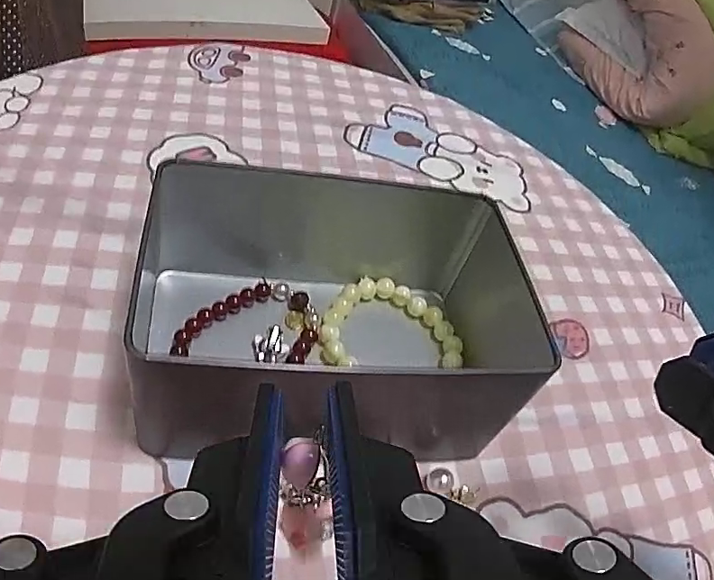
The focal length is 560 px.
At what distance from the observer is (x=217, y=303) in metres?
0.242

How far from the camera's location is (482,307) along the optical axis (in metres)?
0.245

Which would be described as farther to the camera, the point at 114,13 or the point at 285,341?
the point at 114,13

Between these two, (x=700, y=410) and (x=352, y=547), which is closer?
(x=352, y=547)

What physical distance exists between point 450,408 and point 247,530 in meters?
0.122

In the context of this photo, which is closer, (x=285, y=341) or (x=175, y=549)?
(x=175, y=549)

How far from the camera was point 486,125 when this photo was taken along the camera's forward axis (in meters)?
0.436

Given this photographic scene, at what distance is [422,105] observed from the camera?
1.415 feet

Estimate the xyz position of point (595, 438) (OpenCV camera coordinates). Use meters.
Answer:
(0.120, 0.074, 0.254)

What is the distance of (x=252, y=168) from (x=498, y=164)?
0.240m

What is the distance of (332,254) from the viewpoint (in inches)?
10.19

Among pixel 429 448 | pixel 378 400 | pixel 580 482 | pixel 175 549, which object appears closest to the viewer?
pixel 175 549

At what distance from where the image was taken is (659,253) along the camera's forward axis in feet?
3.034

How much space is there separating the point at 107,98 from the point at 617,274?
366 mm

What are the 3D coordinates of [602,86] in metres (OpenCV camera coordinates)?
(0.674, -0.537, 1.332)

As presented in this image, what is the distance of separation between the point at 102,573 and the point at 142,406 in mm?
113

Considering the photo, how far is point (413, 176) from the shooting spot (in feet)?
1.181

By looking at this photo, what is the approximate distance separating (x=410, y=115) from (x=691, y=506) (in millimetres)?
333

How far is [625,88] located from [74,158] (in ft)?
4.555

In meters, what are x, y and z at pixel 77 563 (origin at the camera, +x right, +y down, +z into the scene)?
(-0.041, 0.042, 0.069)

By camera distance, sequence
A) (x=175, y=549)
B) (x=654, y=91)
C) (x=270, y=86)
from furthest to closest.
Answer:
1. (x=654, y=91)
2. (x=270, y=86)
3. (x=175, y=549)

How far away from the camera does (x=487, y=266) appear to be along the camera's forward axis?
24.3 cm

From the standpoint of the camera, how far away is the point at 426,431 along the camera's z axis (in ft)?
0.662
